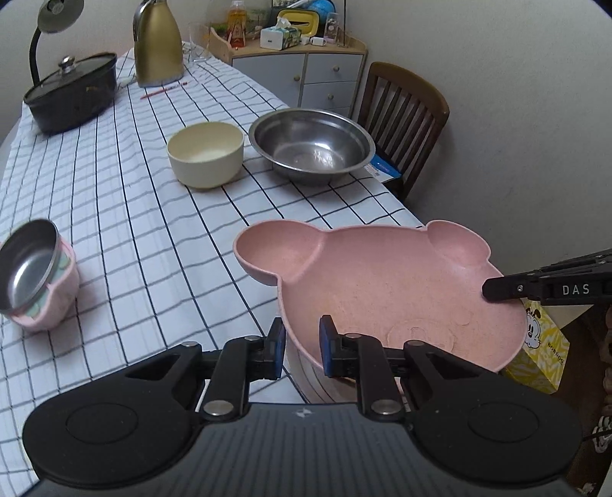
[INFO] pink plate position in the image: x=383, y=283
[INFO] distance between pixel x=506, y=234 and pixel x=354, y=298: 37 inches
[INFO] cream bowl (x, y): x=207, y=153
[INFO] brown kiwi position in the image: not found
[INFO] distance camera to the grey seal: not in the image
